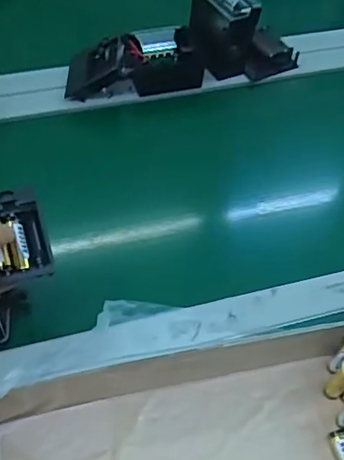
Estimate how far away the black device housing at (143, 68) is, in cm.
67.0
